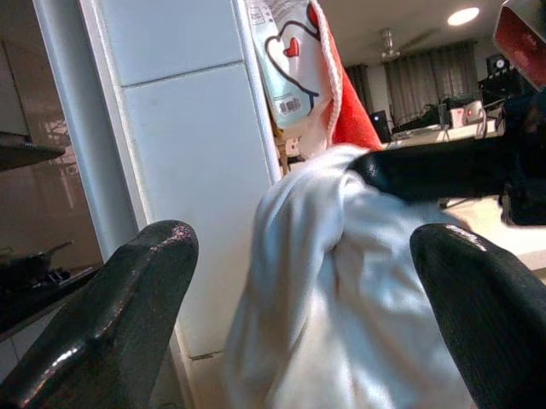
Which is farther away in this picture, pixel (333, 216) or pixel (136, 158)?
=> That would be pixel (136, 158).
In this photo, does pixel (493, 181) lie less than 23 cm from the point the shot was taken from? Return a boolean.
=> True
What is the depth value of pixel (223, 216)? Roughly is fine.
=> It's 36 cm away.
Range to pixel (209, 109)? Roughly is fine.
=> I'd estimate 35 cm.
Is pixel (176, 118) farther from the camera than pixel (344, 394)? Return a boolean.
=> True
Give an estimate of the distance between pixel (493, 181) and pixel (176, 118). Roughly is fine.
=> My estimate is 29 cm.
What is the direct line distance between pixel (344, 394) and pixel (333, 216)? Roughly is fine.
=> They're about 8 cm apart.
